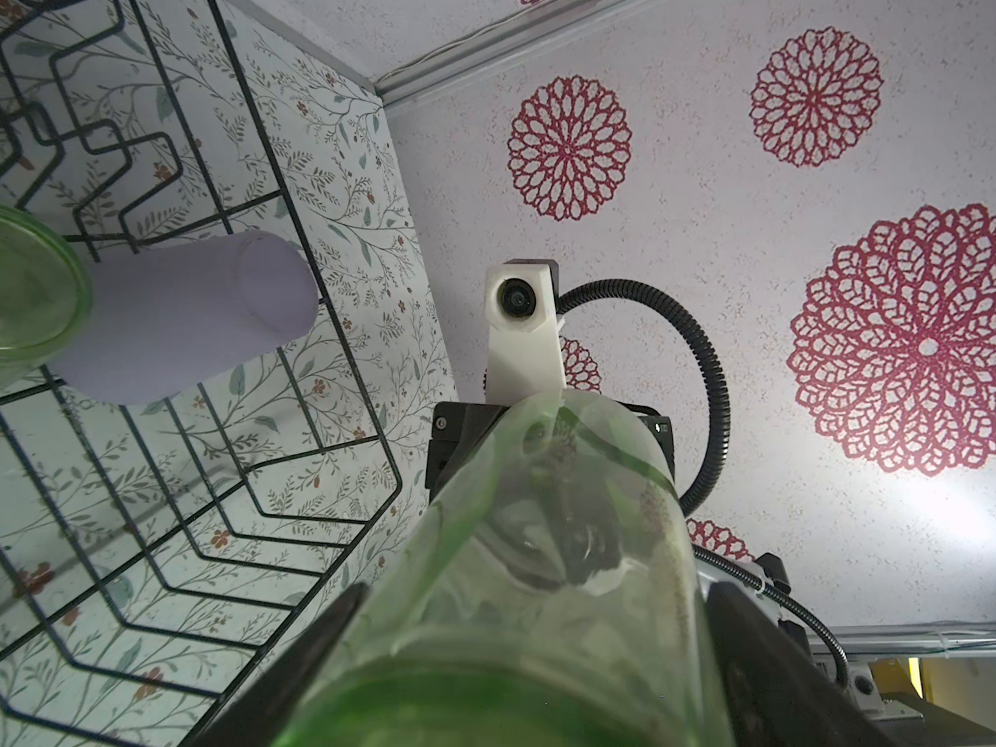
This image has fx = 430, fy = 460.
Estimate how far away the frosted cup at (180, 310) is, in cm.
24.3
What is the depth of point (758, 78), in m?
0.634
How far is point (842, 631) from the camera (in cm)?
74.7
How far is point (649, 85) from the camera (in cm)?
66.9
